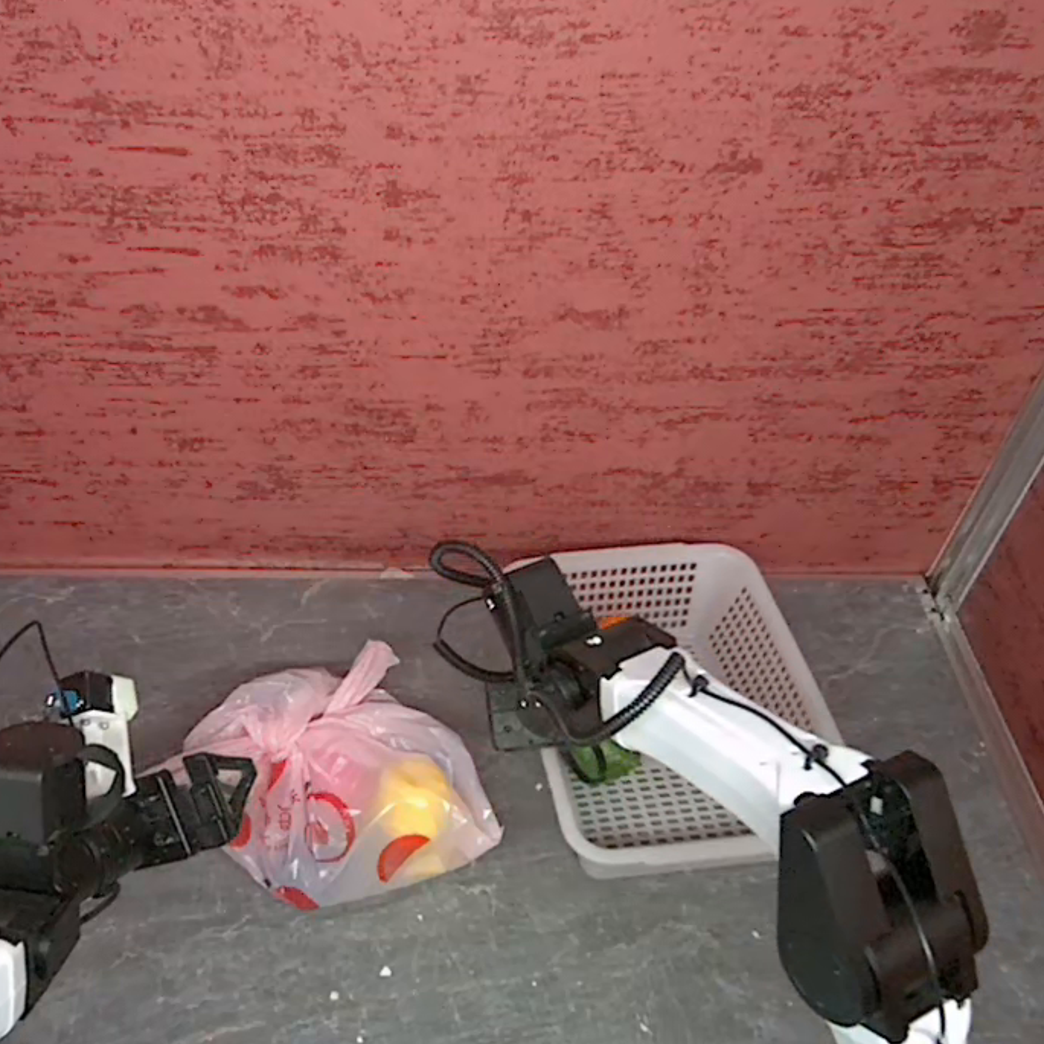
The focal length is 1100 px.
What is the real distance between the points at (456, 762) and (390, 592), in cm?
32.1
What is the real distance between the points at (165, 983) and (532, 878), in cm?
33.5
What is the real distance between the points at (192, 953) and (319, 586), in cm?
45.7
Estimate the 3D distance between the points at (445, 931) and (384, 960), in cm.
5.9
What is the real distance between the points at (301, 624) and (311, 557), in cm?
10.1
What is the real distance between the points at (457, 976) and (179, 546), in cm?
58.6
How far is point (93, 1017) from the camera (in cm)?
91.1
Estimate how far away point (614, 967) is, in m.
0.950
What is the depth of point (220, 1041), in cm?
90.1
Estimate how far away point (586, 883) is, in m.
0.997
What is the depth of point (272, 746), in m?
0.976
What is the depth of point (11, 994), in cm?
60.5
